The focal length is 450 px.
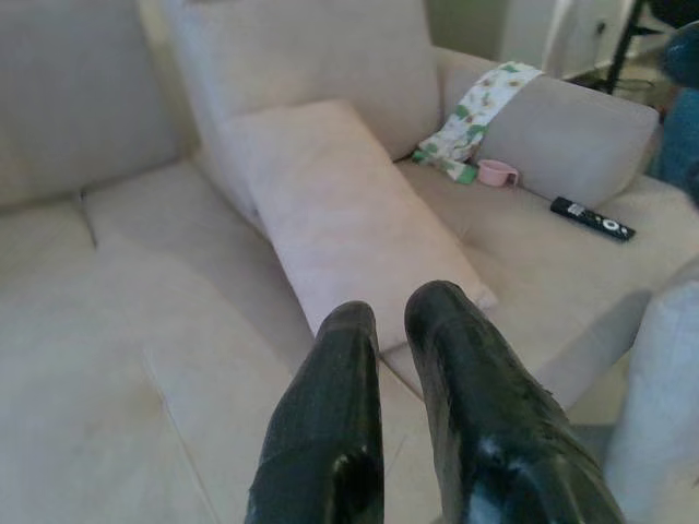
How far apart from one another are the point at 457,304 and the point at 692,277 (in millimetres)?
678

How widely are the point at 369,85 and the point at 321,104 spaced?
0.596 feet

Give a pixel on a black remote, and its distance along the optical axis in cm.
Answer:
[593, 218], 89.9 cm

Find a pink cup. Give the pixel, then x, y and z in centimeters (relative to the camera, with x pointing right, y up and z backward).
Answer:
(498,170), at (34.1, 21.7, -100.4)

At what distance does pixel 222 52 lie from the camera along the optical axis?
821 mm

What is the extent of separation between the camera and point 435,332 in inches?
3.15

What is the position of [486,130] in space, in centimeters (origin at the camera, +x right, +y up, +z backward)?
(33.0, 32.5, -105.3)

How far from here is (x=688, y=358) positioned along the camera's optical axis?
2.032 ft

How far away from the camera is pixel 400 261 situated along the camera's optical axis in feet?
2.112

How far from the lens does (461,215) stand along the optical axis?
3.045 ft

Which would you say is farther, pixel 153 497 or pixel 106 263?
pixel 106 263

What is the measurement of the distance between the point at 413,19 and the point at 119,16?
672mm

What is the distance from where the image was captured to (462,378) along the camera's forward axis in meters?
0.067

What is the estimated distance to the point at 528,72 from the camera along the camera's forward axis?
3.517 feet

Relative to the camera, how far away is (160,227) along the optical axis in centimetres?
94.2

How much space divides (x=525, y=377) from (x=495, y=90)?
113.1 centimetres

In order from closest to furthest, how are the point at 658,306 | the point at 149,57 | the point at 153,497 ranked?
the point at 153,497
the point at 658,306
the point at 149,57

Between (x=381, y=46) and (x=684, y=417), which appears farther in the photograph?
(x=381, y=46)

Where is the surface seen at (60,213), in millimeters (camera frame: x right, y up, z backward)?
(-666, 123, -1020)
